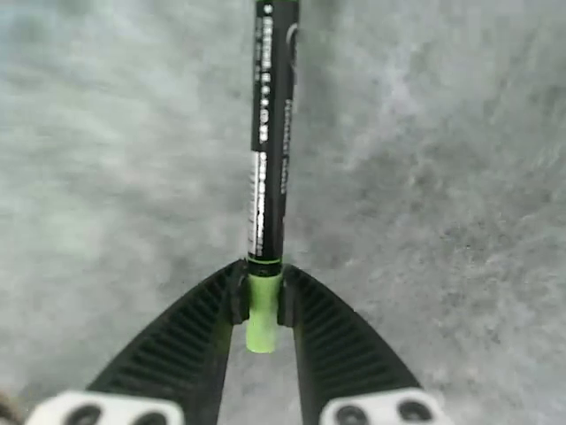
Depth check: which is nearer the camera, the spot at pixel (462,104) or the spot at pixel (346,297)? Answer in a sentence.
In the comparison between the spot at pixel (462,104) and the spot at pixel (346,297), the closer to the camera is the spot at pixel (462,104).
Find the distance between the spot at pixel (346,297) and the spot at pixel (65,345). (in centimeters) Answer in a sentence.
distance from the spot at pixel (346,297) to the spot at pixel (65,345) is roughly 12.3 cm
which one is more distant the spot at pixel (142,363) or the spot at pixel (4,47)
Answer in a sentence.
Of the spot at pixel (142,363) and the spot at pixel (4,47), the camera is farther from the spot at pixel (4,47).
Tell me whether the spot at pixel (424,174) is closer to the camera than the spot at pixel (65,345). Answer yes or no.
Yes.
